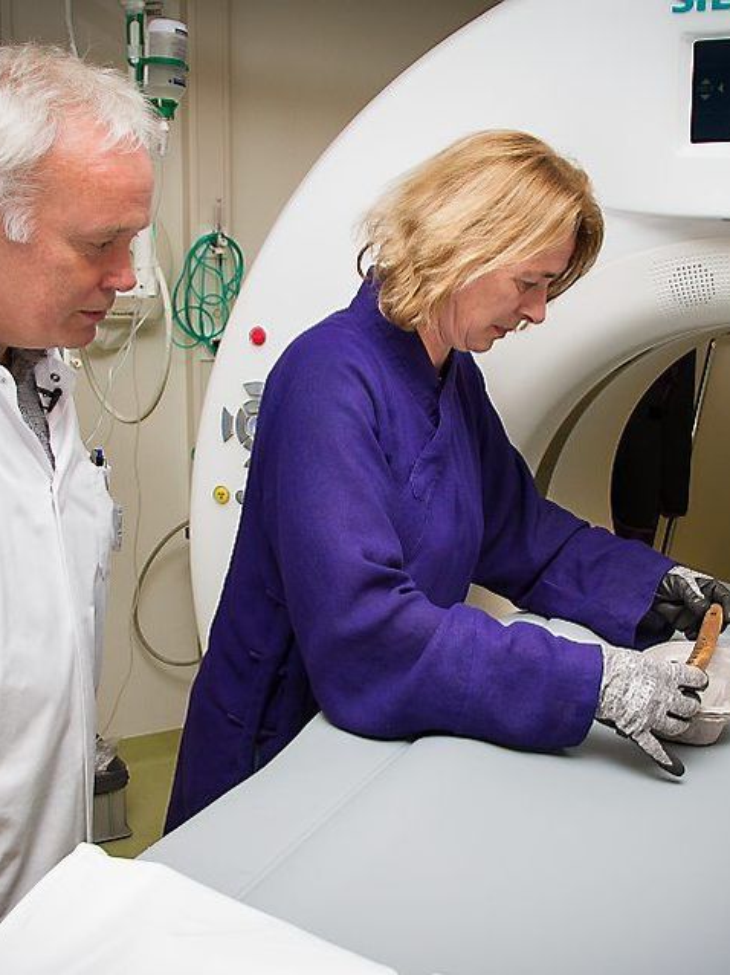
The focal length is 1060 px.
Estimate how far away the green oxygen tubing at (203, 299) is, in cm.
253.3
